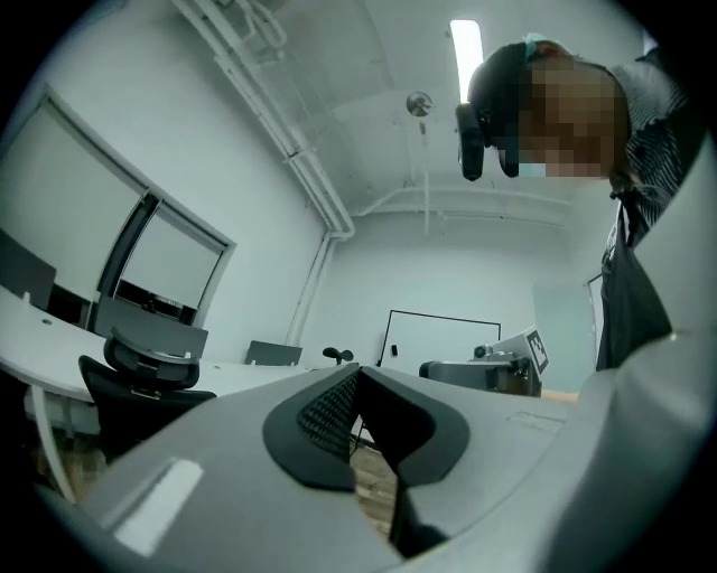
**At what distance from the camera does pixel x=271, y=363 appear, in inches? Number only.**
64.6

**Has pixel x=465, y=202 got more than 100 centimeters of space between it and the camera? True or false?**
True

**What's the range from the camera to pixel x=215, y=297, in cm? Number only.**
116.8

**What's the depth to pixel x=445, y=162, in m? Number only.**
1.824

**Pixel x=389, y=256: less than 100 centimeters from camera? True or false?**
False

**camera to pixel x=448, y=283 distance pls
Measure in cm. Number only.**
205.7

